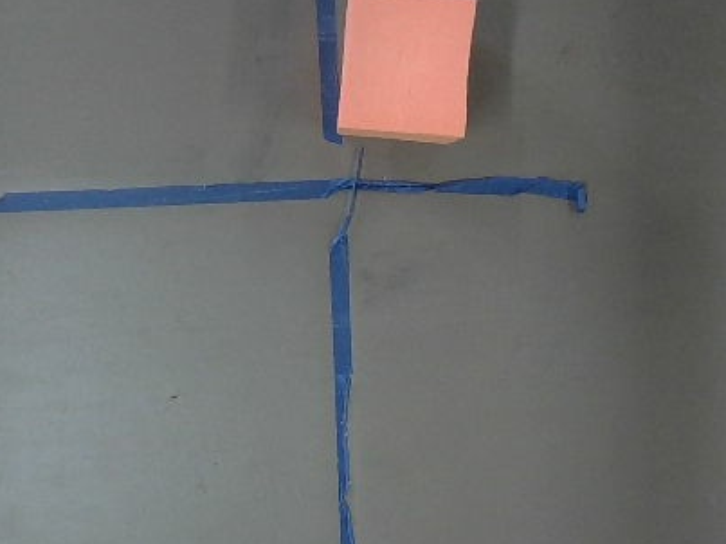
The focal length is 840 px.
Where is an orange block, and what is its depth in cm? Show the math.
Position in the image: (406, 40)
Opposite edges: (343, 60), (467, 71)
Span in the image = sqrt((467 - 343)^2 + (71 - 60)^2) = 124 px
Physical span: about 5.7 cm
Depth = focal length * physical span / span in the image = 840 * 5.7 / 124 = 38.6 cm
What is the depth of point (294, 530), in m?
0.471
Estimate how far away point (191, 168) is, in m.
0.440
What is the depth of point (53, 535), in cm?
46.4
